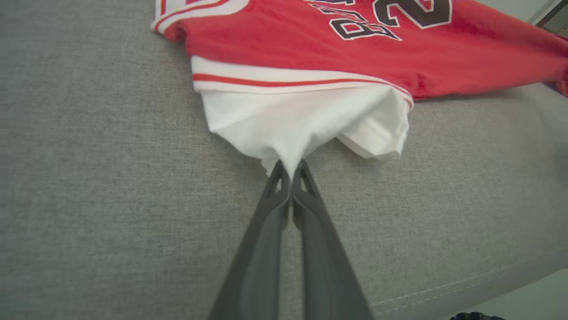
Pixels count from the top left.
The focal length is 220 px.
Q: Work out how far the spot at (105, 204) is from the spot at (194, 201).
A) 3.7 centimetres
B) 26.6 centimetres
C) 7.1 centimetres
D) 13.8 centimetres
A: A
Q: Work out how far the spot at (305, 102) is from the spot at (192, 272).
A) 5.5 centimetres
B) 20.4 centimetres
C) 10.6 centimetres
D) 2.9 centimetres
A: C
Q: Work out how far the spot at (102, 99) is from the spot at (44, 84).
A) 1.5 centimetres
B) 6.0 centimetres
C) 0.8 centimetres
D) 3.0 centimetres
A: D
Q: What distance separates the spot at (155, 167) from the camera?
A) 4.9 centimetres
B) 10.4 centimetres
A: B
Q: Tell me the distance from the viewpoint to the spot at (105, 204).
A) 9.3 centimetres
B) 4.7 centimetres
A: A
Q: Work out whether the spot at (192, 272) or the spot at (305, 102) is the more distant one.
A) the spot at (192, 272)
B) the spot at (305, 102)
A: B
